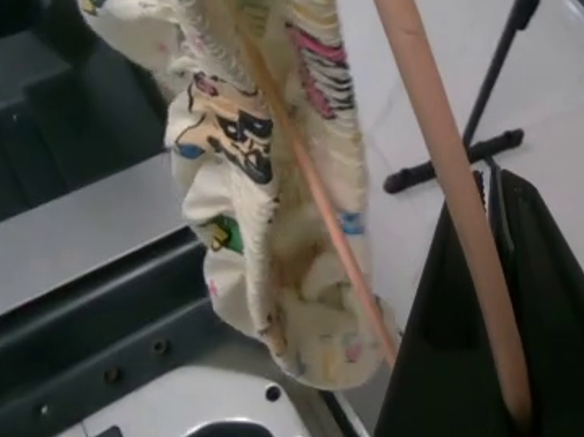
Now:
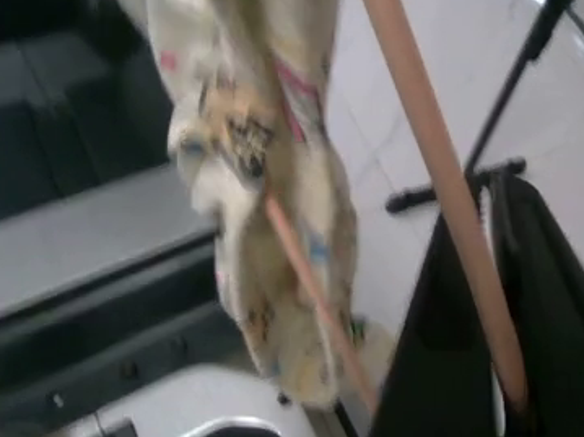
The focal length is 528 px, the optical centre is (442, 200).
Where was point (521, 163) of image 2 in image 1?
[518, 134]
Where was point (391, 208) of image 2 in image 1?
[389, 189]
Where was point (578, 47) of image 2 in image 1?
[569, 11]
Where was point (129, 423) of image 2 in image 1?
[116, 430]
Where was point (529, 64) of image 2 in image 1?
[518, 33]
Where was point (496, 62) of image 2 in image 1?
[487, 32]
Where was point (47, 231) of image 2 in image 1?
[16, 241]
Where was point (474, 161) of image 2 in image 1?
[470, 135]
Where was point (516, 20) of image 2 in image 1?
out of view
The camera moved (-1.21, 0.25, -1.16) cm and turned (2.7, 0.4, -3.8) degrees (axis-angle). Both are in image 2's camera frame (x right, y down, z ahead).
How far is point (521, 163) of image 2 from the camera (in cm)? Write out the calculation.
In image 1: (518, 134)
Lens distortion: small
Corrected for the turn = (518, 134) rotated by (-2.7, -0.4, 3.8) degrees = (517, 164)
Parallax in x = 517 - 521 = -4 px, too small to triangulate
Depth by eye ≈ 140.7 cm
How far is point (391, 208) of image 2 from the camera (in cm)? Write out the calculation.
In image 1: (389, 189)
Lens distortion: small
Corrected for the turn = (389, 189) rotated by (-2.7, -0.4, 3.8) degrees = (385, 210)
Parallax in x = 385 - 391 = -6 px, too small to triangulate
Depth by eye ≈ 125.6 cm
